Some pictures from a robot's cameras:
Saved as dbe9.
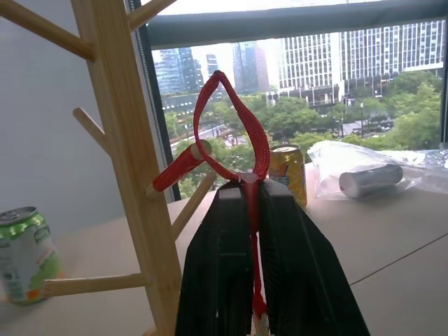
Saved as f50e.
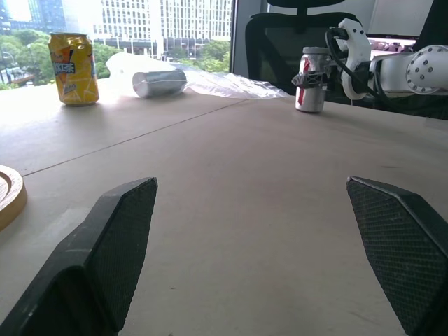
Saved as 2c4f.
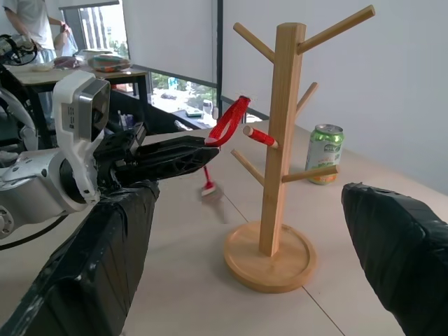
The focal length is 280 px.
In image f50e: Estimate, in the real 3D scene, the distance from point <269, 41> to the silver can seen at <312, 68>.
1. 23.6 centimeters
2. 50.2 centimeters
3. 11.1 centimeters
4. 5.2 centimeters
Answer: 2
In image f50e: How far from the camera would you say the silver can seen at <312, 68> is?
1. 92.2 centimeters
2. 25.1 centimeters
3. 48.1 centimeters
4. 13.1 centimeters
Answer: 3
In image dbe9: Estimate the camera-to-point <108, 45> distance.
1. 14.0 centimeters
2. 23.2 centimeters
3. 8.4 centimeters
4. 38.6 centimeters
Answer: 1
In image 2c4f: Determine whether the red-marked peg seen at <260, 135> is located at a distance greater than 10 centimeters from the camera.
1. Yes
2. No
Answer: 1
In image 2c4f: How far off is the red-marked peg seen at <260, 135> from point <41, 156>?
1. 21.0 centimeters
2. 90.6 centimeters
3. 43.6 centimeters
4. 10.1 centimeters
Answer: 1
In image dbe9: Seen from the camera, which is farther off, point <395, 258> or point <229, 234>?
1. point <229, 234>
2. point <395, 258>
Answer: 2
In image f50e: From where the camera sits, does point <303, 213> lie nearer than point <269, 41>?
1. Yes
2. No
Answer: 1
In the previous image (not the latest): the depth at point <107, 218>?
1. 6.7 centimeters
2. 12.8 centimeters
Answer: 1
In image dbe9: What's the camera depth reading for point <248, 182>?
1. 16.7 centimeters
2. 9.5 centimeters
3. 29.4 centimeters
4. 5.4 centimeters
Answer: 2
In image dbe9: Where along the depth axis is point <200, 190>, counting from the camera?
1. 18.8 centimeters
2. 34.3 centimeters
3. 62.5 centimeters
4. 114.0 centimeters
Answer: 1
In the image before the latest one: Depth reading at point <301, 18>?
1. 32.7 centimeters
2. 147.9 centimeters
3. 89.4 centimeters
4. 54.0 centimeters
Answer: 3
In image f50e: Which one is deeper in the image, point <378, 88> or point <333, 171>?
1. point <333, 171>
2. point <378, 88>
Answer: 2
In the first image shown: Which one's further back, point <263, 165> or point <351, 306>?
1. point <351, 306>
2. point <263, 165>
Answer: 2
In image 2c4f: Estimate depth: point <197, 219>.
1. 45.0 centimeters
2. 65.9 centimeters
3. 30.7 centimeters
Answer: 1
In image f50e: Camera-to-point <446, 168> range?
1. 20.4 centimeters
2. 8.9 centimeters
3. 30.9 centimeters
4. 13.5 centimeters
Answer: 3
